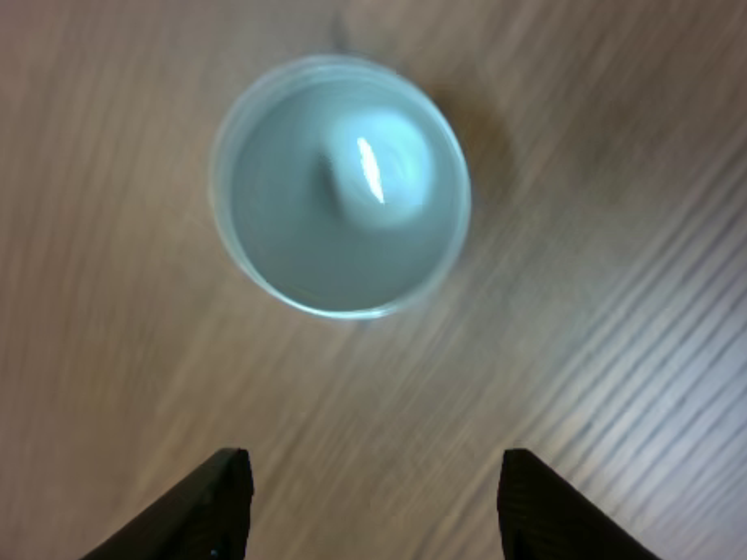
Does the end effector need a leftward or rightward shift to align with the small pale cup at (x=341, y=187)? Answer in JSON. Answer: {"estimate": "left"}
What is the remaining forward travel for the fingers to reach the small pale cup at (x=341, y=187) (m)? Roughly is fine. Answer in JSON. Answer: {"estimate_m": 0.16}
